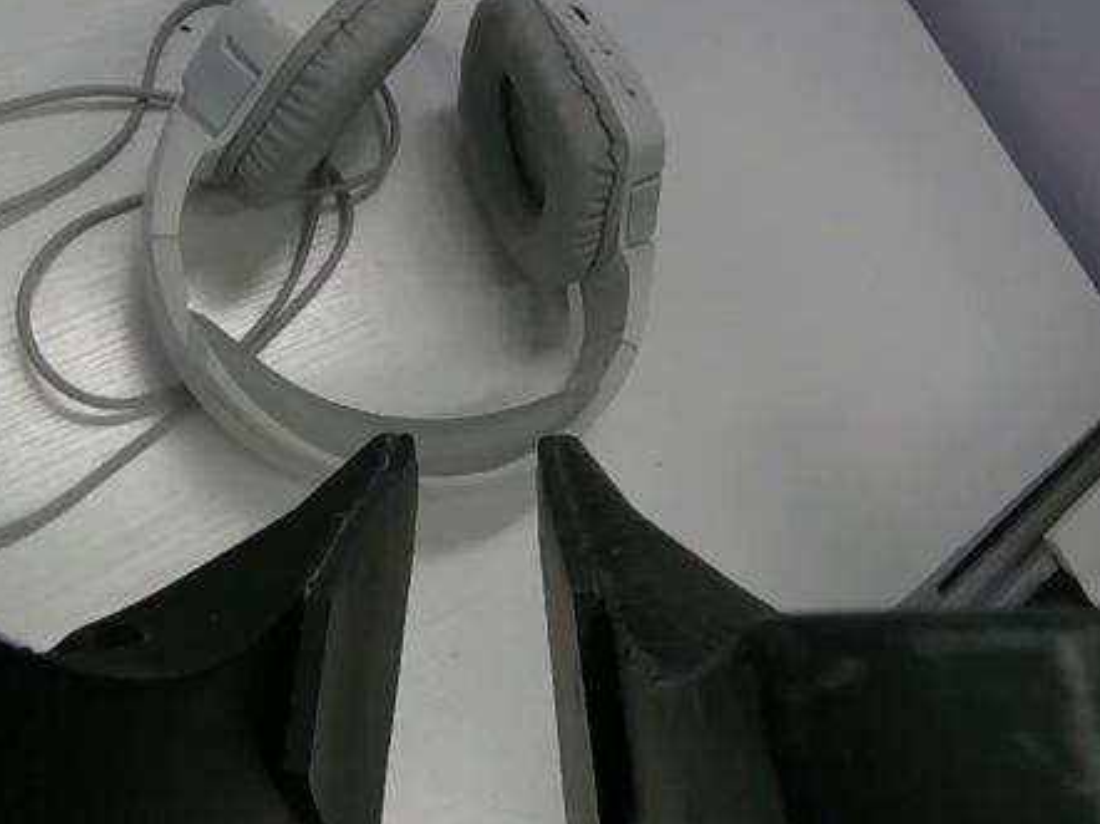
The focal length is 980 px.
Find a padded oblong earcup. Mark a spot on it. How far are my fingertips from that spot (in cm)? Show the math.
Where the fingertips would meet: at (471, 451), depth ≈ 14.9 cm
Padded oblong earcup: at (543, 145), depth ≈ 36.0 cm
Ahead = object depth − fingertip depth = 36.0 − 14.9 = 21.1 cm
Right of the fingertips ≈ 1.8 cm
Down from the fingertips ≈ -9.0 cm
Distance = √(ahead² + right² + down²) = √(21.1² + 1.8² + (-9.0)²) = 23.0 cm
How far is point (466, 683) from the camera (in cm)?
34.9
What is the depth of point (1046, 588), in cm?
48.0
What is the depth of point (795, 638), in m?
0.033
